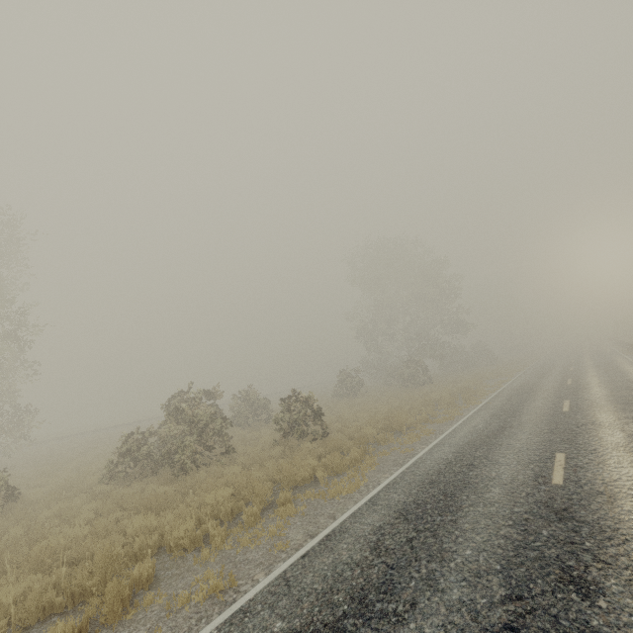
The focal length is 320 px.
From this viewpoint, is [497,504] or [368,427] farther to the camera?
[368,427]

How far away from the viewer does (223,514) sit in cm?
775

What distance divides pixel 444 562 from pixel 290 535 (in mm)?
3299

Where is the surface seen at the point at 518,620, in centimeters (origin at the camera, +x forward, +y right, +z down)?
(338, 216, 325)

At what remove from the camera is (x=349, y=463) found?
1042 centimetres

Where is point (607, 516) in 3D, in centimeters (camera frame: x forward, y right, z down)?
(495, 455, 313)

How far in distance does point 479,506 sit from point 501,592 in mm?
2279

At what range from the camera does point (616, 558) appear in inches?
159

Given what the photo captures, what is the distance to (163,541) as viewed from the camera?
7109 mm

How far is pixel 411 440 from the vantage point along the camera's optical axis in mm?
12266

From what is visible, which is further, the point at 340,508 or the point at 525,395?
the point at 525,395

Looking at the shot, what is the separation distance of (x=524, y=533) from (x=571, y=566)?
0.84m

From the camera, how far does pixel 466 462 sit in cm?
837

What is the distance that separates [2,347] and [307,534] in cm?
2200

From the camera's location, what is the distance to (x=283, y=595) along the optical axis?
14.8 ft

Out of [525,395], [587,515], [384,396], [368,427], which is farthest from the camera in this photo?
[384,396]

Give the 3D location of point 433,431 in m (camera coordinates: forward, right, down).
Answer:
(13.16, 4.87, 4.79)

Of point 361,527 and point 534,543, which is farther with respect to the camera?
point 361,527

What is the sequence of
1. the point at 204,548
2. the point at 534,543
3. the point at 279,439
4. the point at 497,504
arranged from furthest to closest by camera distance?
the point at 279,439 > the point at 204,548 > the point at 497,504 > the point at 534,543

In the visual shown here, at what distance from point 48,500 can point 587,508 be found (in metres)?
15.5

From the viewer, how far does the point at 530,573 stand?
4031 millimetres

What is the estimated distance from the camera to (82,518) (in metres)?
9.19

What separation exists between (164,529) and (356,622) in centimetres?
528
